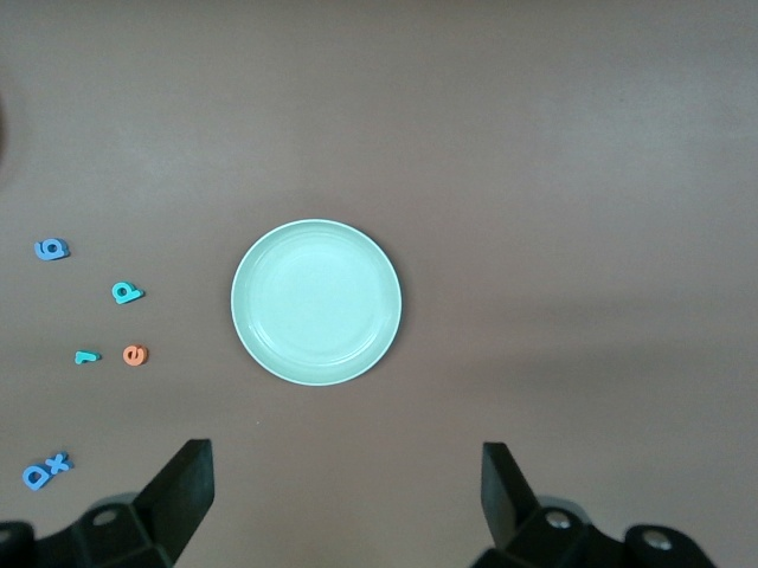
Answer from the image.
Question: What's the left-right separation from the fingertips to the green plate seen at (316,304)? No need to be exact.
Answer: Maybe 6 cm to the left.

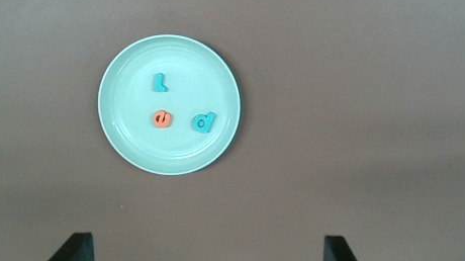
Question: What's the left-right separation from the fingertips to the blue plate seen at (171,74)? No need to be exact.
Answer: Maybe 8 cm to the left.

